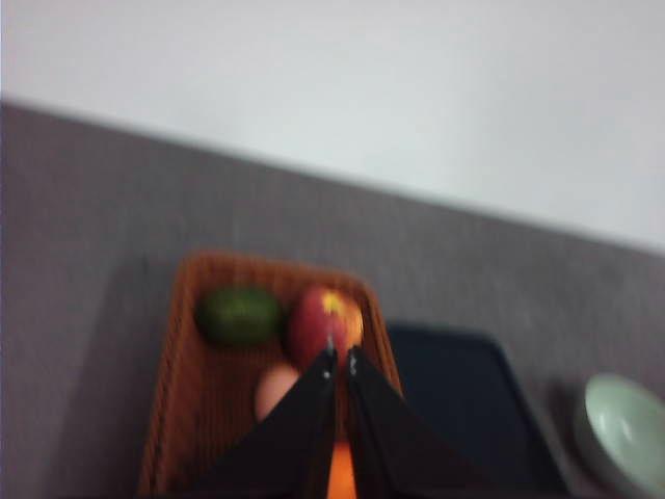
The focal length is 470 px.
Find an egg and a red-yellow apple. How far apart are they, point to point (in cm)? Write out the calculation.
Egg: pixel (277, 379), depth ≈ 39.6 cm
Red-yellow apple: pixel (324, 314), depth ≈ 42.3 cm
Difference in the image plane ≈ 6.4 cm
Depth difference = 42.3 - 39.6 = 2.7 cm
Straight-line distance = sqrt(difference in the image plane^2 + depth difference^2) = sqrt(6.4^2 + 2.7^2) = 6.9 cm
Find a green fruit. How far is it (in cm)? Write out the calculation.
Position in the image: (232, 316)
Edges: (194, 317), (283, 317)
Size in pixels = 283 - 194 = 89 px
Real size ≈ 7.8 cm
Depth = focal length * real size / size in pixels = 470 * 7.8 / 89 = 41.2 cm
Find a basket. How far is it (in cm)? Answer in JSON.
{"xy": [204, 394], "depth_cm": 40.4}
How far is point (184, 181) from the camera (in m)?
0.645
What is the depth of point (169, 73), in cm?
65.6
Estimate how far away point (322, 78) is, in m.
0.689
